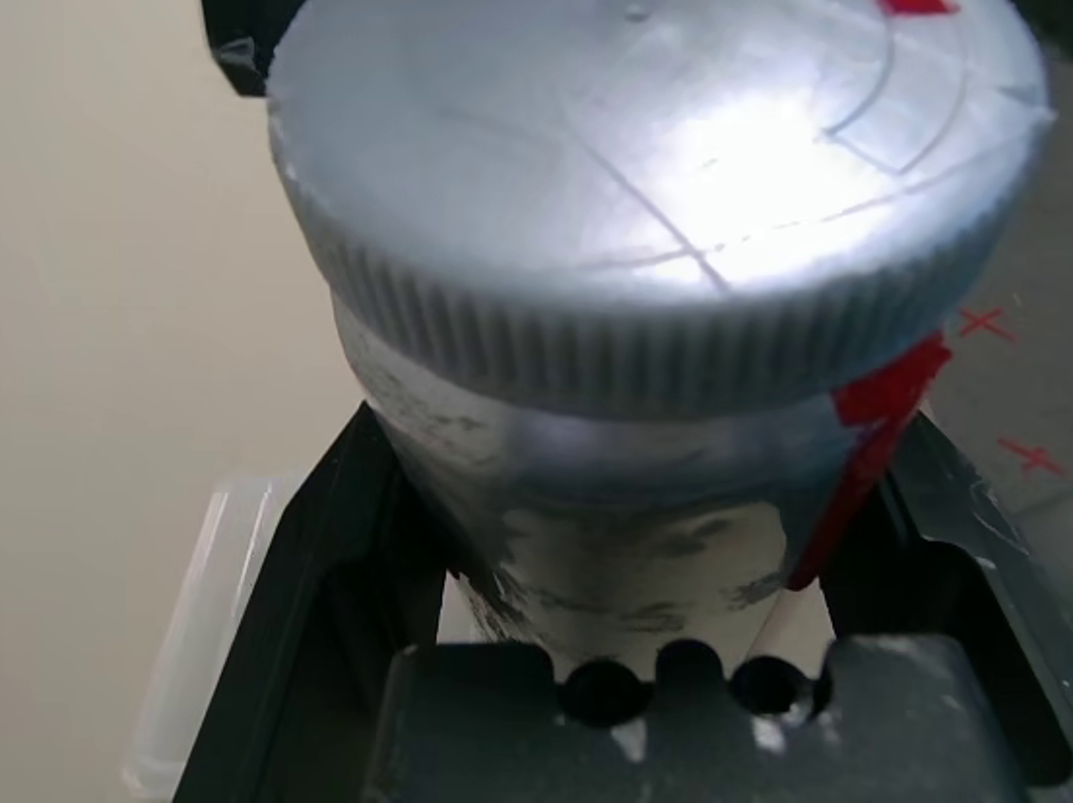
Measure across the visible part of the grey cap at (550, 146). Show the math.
Physical size: about 5.7 cm
Endpoints: (276, 155), (1040, 132)
Size in pixels = sqrt((1040 - 276)^2 + (155 - 132)^2) = 764 px
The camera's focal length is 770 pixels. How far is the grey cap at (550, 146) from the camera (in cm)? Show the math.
Distance from the camera = focal length * physical size / size in pixels = 770 * 5.7 / 764 = 5.7 cm
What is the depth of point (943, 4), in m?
0.062
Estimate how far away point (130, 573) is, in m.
0.270
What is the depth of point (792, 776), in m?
0.055
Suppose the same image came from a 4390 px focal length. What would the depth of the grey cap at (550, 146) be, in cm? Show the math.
Distance from the camera = focal length * physical size / size in pixels = 4390 * 5.7 / 764 = 32.8 cm
